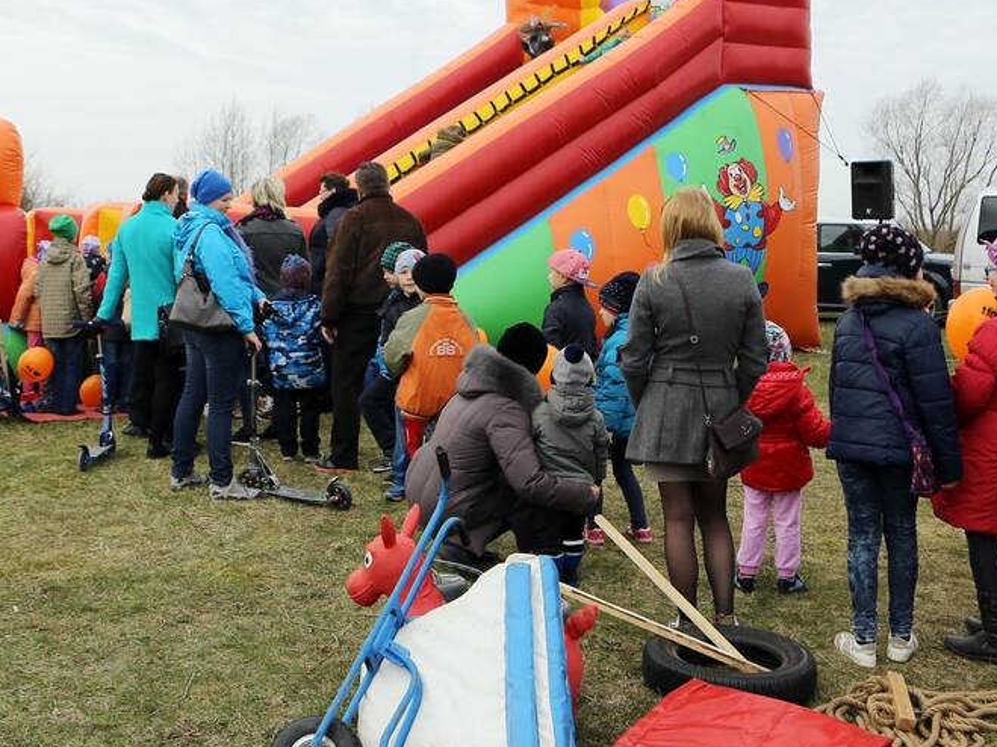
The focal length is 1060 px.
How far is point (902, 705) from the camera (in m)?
3.053
